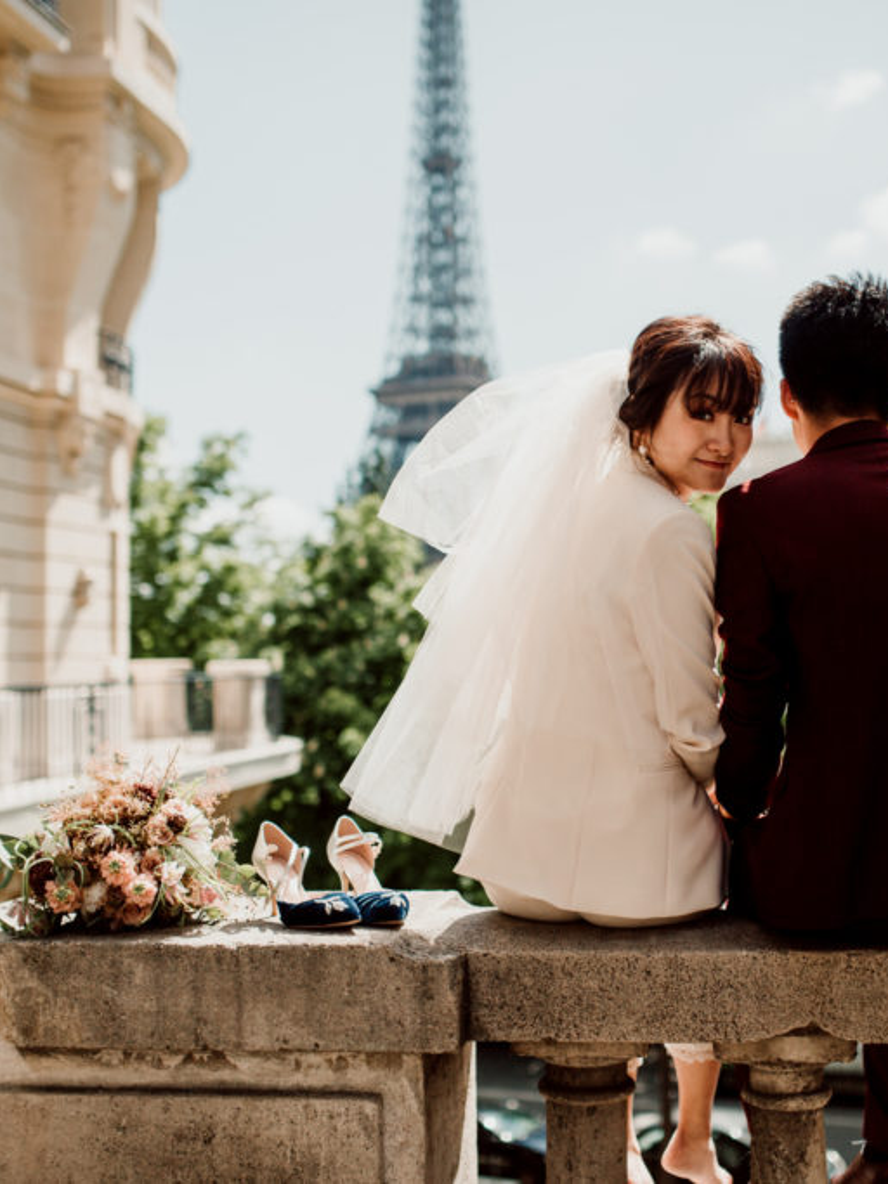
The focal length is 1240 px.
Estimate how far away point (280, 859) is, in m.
2.964
